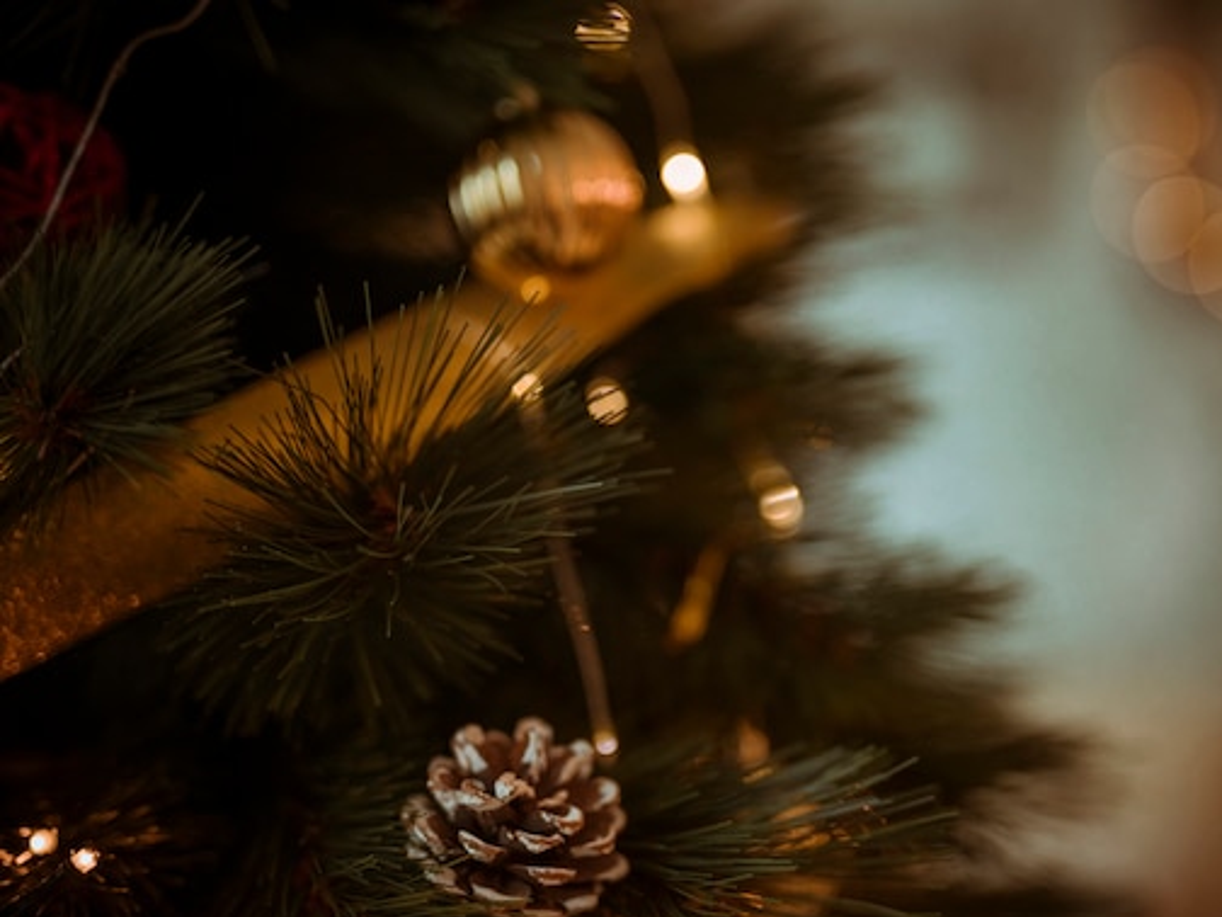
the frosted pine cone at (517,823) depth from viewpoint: 46.8cm
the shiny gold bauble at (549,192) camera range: 58.0cm
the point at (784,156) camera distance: 70.3cm
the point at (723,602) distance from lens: 64.5cm
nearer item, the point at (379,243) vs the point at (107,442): the point at (107,442)
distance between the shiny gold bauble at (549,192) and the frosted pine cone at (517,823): 20.5cm
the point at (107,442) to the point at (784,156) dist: 31.7cm
